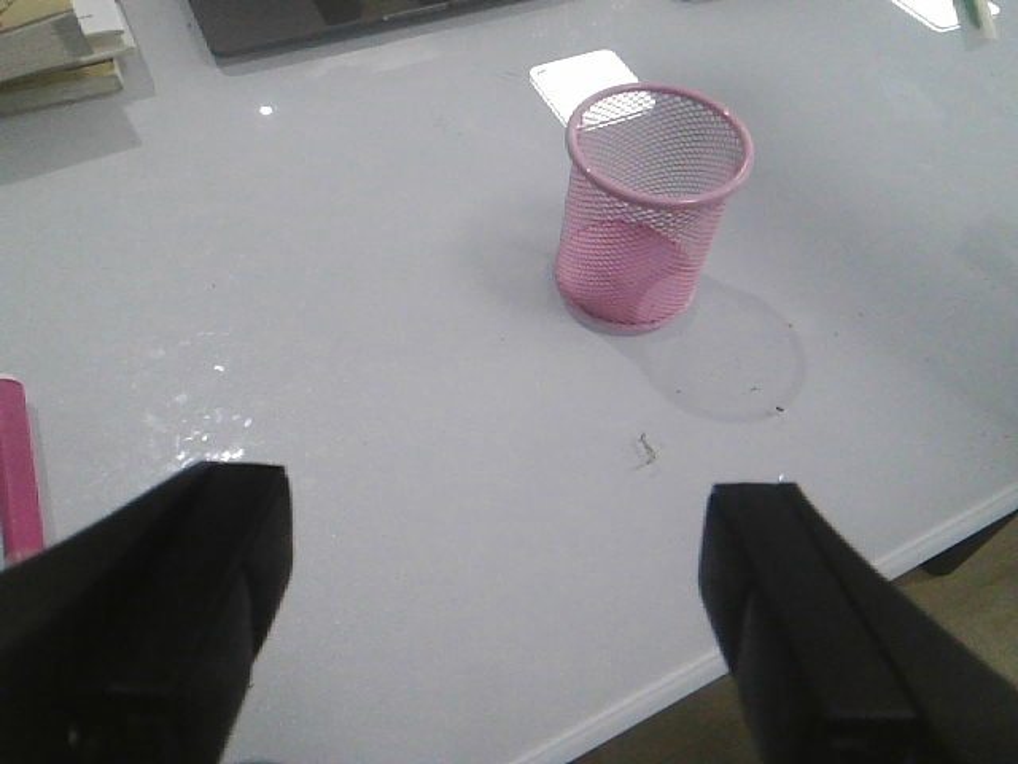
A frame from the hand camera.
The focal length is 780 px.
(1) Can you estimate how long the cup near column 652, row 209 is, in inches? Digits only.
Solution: 5.0
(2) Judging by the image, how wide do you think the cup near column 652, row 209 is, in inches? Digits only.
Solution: 3.0
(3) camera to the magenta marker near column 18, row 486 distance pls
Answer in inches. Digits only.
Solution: 13.9
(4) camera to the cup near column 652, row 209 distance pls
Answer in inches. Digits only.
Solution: 13.9
